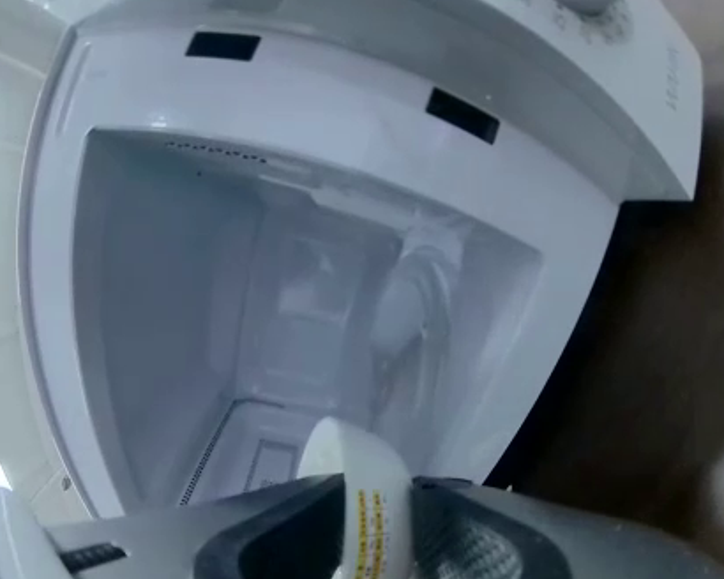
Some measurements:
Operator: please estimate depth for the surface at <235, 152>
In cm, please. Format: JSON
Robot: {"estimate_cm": 9.2}
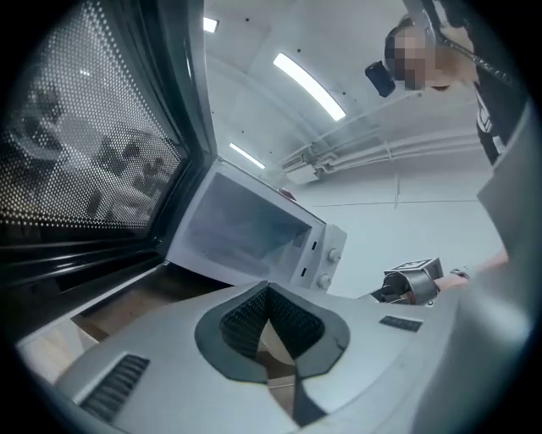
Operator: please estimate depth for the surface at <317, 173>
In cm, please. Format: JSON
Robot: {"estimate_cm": 297.6}
